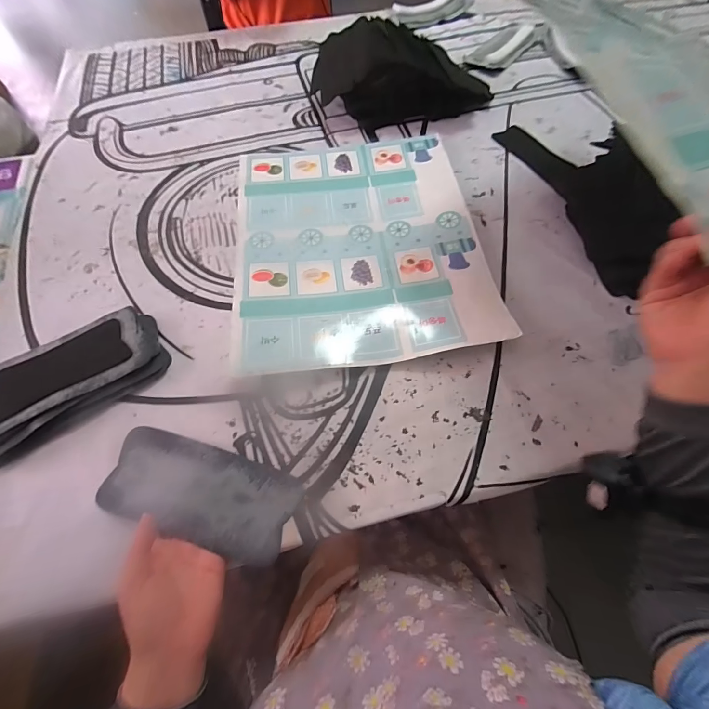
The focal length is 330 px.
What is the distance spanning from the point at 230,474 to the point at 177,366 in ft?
0.56

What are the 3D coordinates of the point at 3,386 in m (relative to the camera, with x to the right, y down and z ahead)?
(-0.448, 0.040, 0.424)

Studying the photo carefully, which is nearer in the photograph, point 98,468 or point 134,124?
point 98,468

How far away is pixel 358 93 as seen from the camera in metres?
0.64

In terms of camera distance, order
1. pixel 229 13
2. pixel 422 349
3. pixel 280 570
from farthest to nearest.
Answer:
pixel 229 13 > pixel 280 570 > pixel 422 349

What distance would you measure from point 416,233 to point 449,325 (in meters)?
0.19

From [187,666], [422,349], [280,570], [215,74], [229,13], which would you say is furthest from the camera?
[229,13]

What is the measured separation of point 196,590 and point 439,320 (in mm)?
416

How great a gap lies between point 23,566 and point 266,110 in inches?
33.57

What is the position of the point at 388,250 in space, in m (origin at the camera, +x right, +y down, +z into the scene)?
(0.056, -0.172, 0.546)

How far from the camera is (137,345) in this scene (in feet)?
1.44

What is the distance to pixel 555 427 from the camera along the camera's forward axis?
42.2 cm

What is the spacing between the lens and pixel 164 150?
65.8cm

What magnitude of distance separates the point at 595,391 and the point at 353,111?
0.68 m

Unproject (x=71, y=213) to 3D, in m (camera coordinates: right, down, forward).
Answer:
(-0.489, -0.244, 0.573)

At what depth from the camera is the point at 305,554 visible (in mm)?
533

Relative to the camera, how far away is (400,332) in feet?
1.52

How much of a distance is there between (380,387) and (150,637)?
33.0cm

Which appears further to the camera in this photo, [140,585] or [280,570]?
[280,570]

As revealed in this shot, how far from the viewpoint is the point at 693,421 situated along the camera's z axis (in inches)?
10.07

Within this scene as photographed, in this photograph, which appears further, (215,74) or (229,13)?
(229,13)

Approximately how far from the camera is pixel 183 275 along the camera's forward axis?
521mm

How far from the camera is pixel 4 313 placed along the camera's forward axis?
1.598ft
